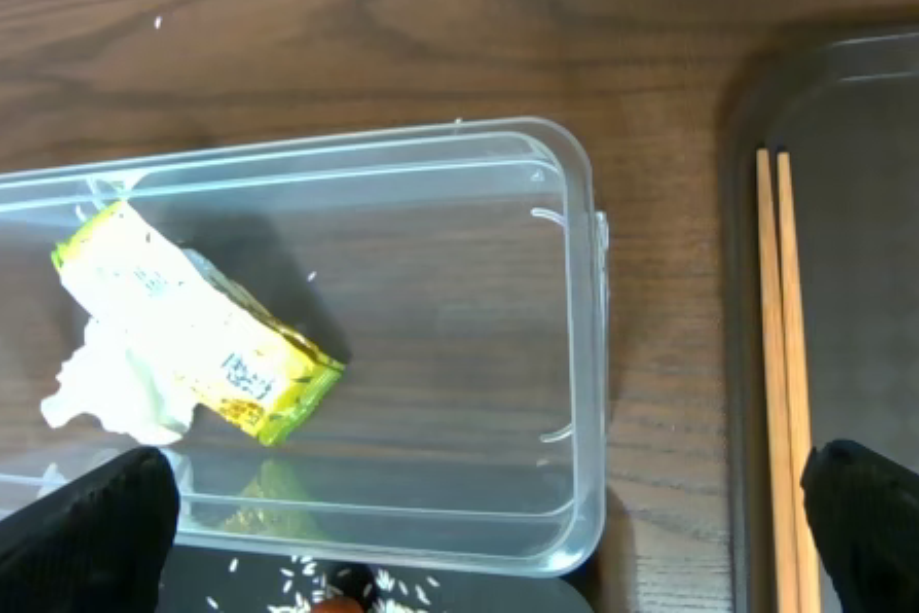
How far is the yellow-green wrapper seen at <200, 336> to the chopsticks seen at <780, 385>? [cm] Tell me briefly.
They're about 24.3 cm apart.
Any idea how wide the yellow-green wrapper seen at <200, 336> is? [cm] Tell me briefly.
Somewhere near 5.1 cm.
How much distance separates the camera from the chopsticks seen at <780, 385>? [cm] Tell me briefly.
That's 25.6 cm.
